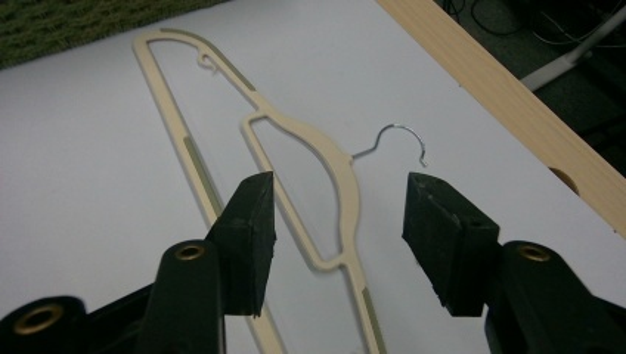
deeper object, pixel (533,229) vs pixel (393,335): pixel (533,229)
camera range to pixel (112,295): 22.1cm
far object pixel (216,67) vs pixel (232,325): pixel (216,67)
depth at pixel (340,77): 33.5cm
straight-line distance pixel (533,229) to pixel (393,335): 16.5cm
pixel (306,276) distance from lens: 24.4cm
